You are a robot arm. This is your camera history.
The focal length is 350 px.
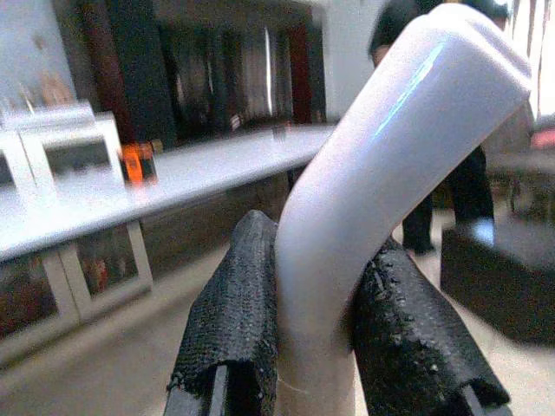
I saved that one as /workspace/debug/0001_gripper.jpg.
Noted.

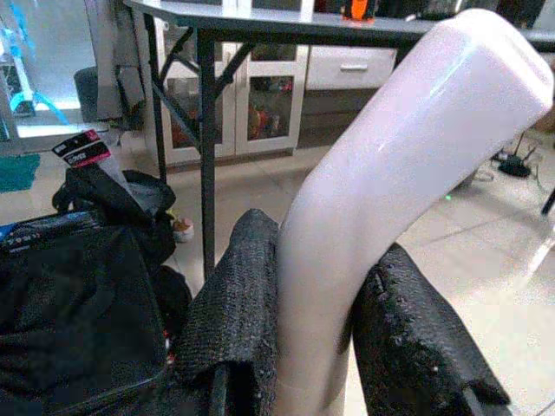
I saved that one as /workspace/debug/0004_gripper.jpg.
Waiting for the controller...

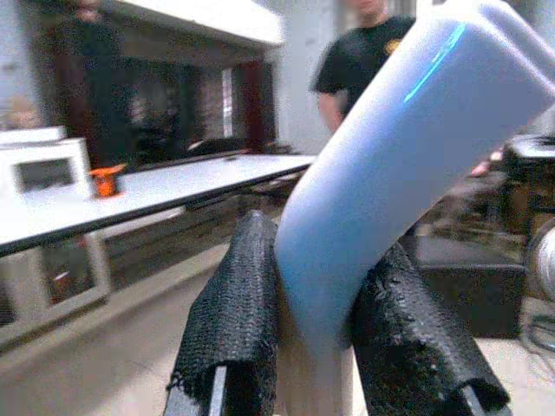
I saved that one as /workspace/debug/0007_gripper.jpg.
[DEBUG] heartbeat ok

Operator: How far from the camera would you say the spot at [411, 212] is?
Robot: 66 mm.
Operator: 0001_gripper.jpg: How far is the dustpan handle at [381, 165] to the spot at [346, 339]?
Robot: 40 mm.
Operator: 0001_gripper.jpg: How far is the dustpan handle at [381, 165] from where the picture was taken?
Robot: 65 mm.
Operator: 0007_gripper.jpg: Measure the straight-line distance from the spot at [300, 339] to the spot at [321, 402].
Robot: 23 mm.
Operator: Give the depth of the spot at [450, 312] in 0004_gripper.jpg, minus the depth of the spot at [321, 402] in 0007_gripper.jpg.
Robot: -26 mm.
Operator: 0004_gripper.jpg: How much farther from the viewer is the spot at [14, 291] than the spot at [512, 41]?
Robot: 527 mm.
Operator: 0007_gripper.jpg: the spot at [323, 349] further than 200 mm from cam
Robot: Nope.
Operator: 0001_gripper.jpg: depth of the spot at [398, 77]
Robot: 64 mm.
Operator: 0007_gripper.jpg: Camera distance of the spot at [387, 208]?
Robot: 64 mm.
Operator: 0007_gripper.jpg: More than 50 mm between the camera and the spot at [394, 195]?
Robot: Yep.
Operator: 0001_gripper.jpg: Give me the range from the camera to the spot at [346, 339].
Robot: 78 mm.
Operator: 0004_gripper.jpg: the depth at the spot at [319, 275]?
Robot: 71 mm.
